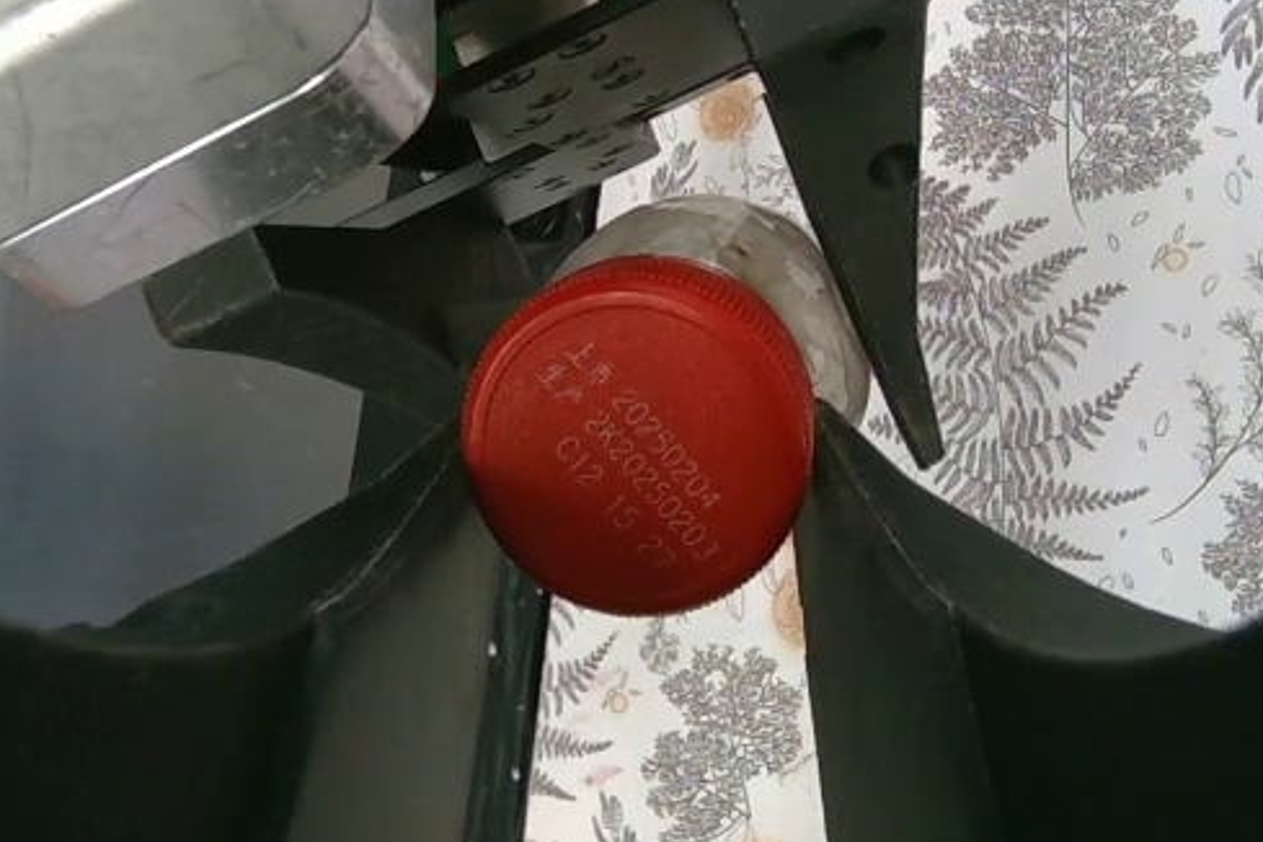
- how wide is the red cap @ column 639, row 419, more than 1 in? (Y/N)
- Y
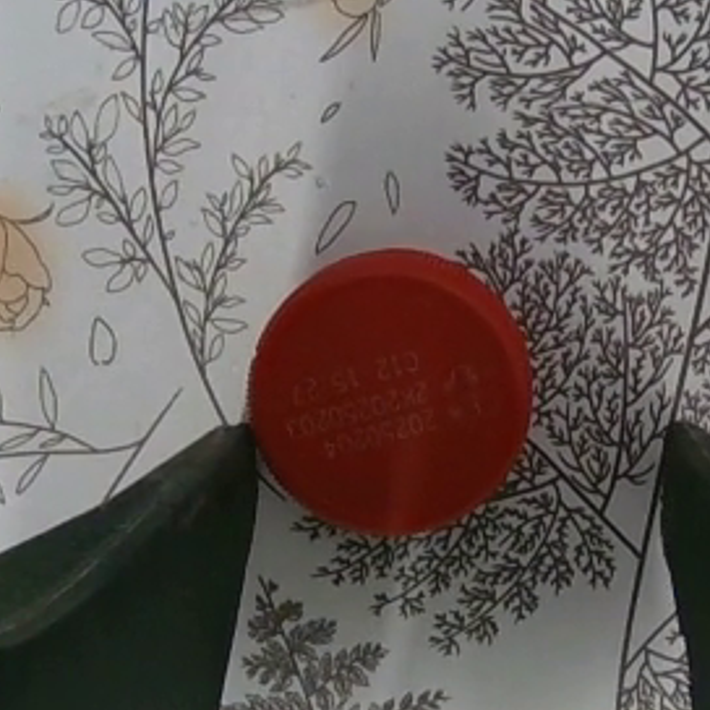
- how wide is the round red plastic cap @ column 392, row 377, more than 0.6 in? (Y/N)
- Y
